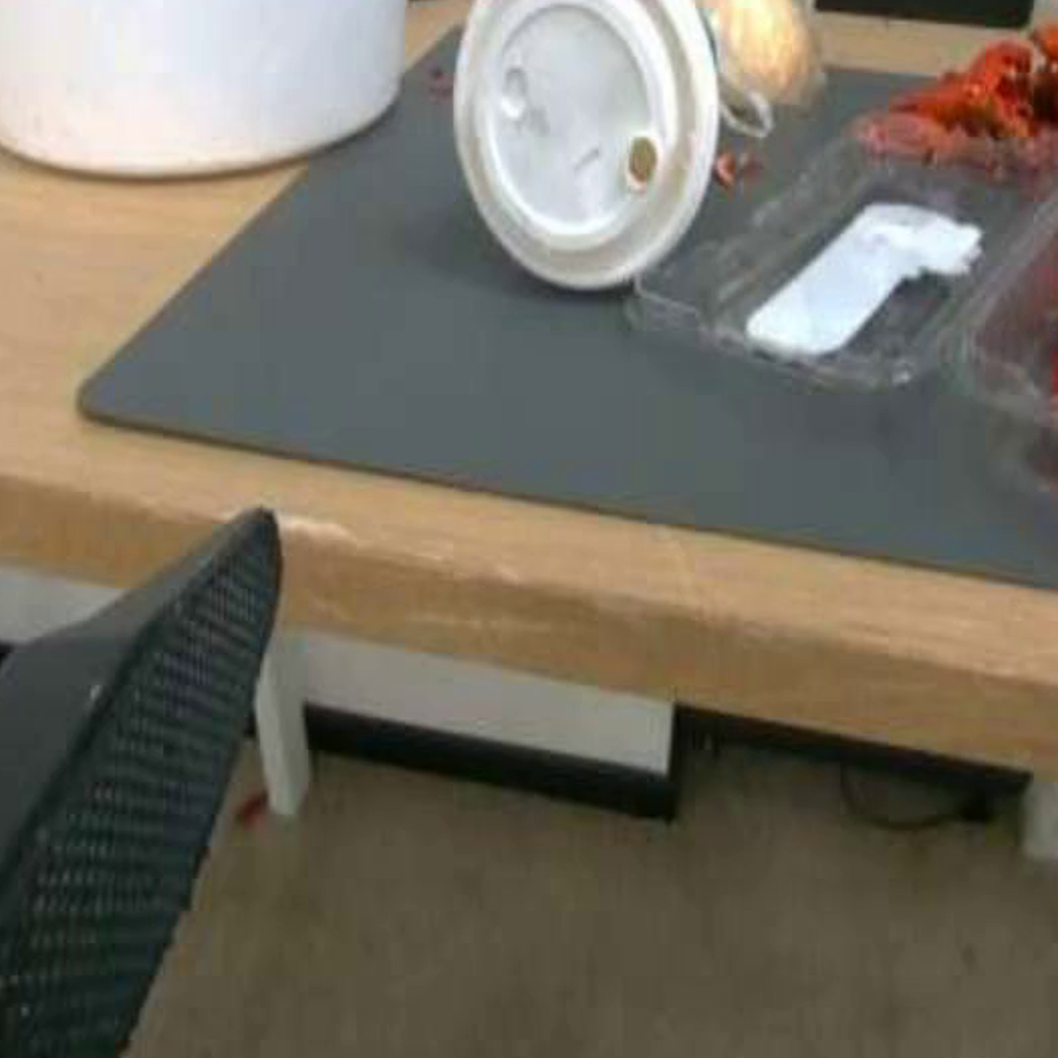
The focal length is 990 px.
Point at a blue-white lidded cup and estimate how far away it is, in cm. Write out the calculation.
Position in the image: (585, 103)
Endpoints: (452, 105), (720, 105)
Size in the image = 720 - 452 = 268 px
True size ≈ 8.9 cm
Distance = focal length × true size / size in the image = 990 × 8.9 / 268 = 32.9 cm
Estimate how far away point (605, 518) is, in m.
0.252
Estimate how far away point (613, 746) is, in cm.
119.7
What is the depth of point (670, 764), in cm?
118.4
